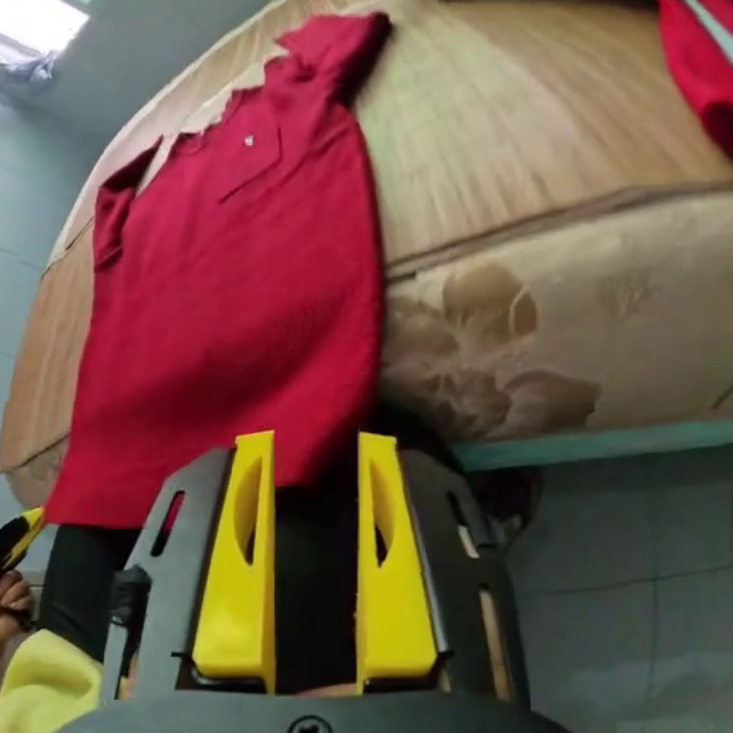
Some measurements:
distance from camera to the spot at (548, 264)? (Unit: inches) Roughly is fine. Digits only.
8
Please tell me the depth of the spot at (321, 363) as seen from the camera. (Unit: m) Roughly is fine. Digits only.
0.23
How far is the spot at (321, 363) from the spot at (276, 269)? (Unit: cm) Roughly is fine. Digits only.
9
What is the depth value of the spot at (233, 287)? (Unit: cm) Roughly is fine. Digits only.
29
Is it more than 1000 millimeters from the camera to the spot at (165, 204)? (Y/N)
N
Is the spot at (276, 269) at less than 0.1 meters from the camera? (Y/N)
N
